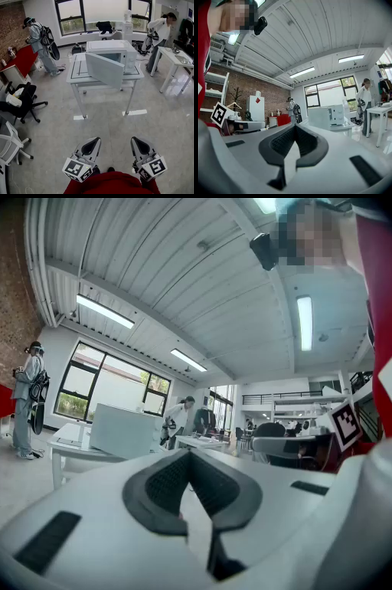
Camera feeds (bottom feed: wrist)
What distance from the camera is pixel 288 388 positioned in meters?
4.404

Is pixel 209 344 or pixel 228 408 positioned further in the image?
pixel 228 408

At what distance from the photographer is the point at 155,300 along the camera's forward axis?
151.1 centimetres

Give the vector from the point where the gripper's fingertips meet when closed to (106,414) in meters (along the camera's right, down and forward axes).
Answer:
(-0.444, 0.050, 0.364)

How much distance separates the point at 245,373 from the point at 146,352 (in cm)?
318.0

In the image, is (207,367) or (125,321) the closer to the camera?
(125,321)

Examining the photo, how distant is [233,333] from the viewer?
6.824ft

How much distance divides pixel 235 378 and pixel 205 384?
1.242 metres

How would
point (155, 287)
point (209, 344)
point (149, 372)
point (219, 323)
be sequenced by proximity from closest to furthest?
point (155, 287) → point (219, 323) → point (209, 344) → point (149, 372)

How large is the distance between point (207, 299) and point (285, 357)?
91.67 inches

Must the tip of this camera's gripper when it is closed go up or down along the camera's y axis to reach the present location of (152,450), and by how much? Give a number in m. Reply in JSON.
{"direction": "down", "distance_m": 0.326}

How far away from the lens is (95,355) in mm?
2480

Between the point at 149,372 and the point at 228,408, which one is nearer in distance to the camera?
the point at 149,372

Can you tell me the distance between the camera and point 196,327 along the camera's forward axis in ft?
6.753

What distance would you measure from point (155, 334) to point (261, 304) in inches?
84.37

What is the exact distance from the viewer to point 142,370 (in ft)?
11.800

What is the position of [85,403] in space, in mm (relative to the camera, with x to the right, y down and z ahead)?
(-2902, 261, 2291)

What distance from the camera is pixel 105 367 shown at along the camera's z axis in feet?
8.896

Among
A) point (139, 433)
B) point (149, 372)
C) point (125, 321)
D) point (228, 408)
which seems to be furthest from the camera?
point (228, 408)

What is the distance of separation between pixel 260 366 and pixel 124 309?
11.810 ft

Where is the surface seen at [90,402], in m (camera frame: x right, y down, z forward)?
(-2.798, 0.243, 2.394)

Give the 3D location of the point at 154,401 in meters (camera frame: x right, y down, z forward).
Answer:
(-1.465, 0.259, 3.899)

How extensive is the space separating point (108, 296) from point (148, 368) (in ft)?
7.979

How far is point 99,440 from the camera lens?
1.444 ft

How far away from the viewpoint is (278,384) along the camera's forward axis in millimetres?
4645

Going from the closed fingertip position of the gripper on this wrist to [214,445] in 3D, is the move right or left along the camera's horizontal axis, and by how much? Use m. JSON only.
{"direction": "right", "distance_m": 0.282}

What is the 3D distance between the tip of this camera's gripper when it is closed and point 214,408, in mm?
4975
